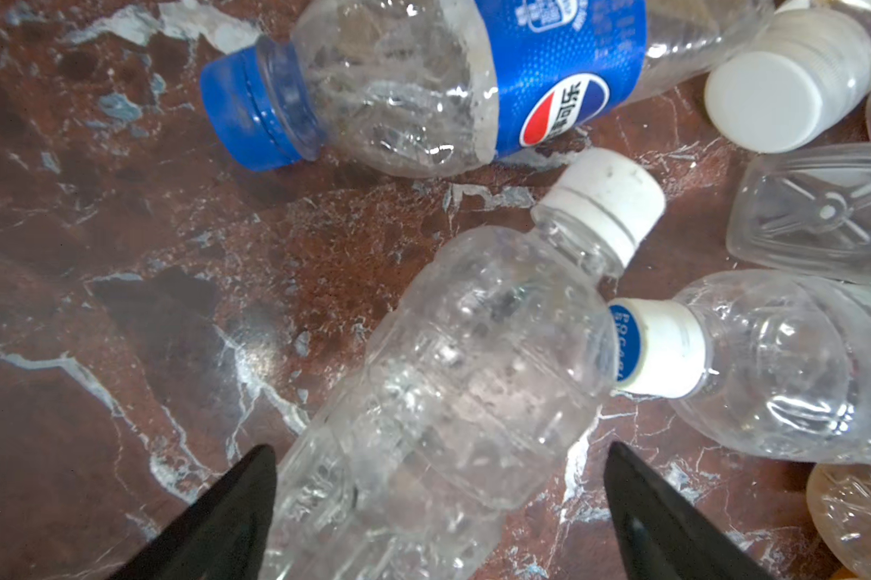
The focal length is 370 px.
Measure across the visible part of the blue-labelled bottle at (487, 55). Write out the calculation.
Actual span ~ 13.9 cm
Opposite edges: (228, 55), (730, 55)
Span in pixels = 730 - 228 = 502 px
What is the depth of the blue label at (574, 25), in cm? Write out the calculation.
Actual span ~ 4.0 cm
Opposite edges: (490, 42), (645, 11)
Span in pixels = sqrt((645 - 490)**2 + (42 - 11)**2) = 158 px
Depth = focal length * actual span / span in pixels = 370 * 4.0 / 158 = 9.4 cm
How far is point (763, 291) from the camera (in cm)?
12.5
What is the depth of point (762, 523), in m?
0.197
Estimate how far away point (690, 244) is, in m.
0.162
